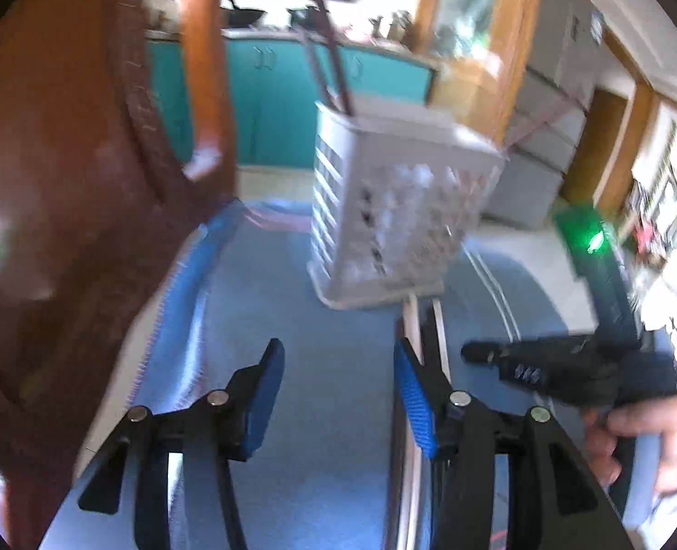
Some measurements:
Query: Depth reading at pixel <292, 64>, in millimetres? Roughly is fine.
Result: 1053
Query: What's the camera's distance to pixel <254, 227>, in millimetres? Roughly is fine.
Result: 281
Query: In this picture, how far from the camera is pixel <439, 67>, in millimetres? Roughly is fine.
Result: 1073
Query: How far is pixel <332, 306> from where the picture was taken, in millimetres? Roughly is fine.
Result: 239
